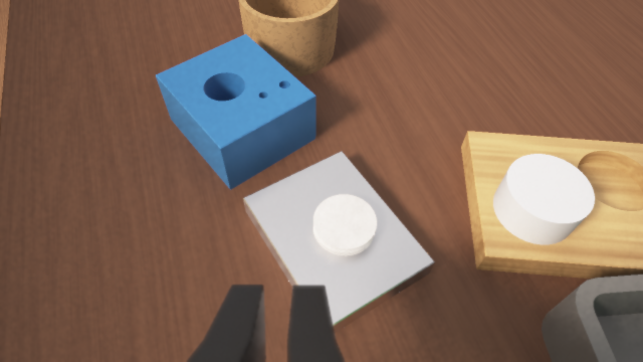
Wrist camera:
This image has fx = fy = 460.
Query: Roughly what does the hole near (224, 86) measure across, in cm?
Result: 2.2
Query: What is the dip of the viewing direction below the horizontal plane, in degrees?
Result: 54
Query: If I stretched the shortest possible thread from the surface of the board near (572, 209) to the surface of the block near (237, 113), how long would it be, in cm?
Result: 8.3
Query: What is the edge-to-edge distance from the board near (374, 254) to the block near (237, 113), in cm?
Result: 1.6
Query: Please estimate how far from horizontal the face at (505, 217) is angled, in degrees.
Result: 90
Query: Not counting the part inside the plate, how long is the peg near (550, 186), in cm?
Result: 1.9
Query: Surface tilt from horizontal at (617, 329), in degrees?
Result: 0
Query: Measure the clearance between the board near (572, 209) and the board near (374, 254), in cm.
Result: 2.3
